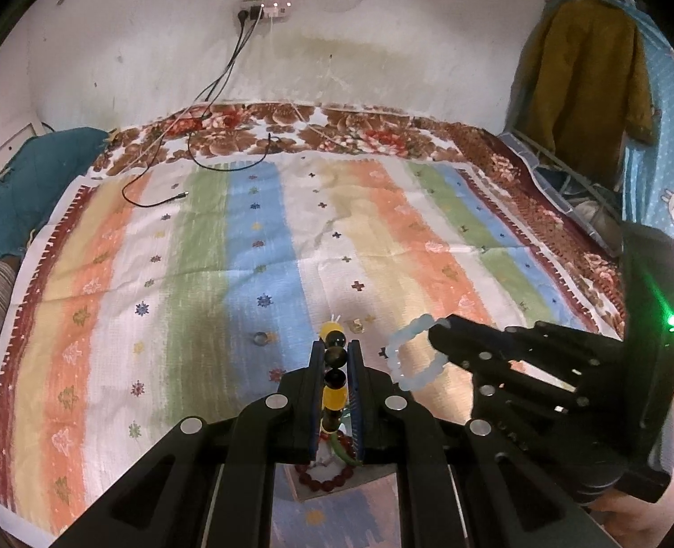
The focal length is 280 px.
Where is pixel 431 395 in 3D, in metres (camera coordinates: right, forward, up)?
(0.123, 0.318, -0.156)

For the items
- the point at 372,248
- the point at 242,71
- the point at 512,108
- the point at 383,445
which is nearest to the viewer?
the point at 383,445

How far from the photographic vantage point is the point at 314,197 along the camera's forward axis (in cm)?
58.2

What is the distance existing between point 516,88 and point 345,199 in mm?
1146

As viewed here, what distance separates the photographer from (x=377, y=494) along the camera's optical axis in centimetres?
22.2

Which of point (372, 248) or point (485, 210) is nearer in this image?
point (372, 248)

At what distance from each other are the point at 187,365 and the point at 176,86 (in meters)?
0.919

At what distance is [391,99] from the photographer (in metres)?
0.913

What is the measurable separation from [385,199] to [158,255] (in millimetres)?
495

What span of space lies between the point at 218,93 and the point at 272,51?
0.234 m

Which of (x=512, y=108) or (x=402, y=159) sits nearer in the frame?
(x=402, y=159)

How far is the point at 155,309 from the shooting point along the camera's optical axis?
33.2cm

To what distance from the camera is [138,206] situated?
47.7 centimetres

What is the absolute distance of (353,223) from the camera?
0.529 metres

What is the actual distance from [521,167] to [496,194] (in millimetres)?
323

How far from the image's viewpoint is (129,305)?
1.061 ft

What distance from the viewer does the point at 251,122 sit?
788 millimetres

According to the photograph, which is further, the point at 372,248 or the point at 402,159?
the point at 402,159

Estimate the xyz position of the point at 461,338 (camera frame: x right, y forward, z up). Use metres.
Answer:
(0.076, 0.151, -0.039)

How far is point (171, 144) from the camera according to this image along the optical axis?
25.93 inches

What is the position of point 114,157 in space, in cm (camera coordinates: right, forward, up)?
(-69.2, 58.8, 37.3)

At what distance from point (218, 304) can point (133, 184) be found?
18.57 inches

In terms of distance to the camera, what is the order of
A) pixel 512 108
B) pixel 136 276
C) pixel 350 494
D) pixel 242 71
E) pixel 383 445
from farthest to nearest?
pixel 512 108, pixel 242 71, pixel 136 276, pixel 350 494, pixel 383 445
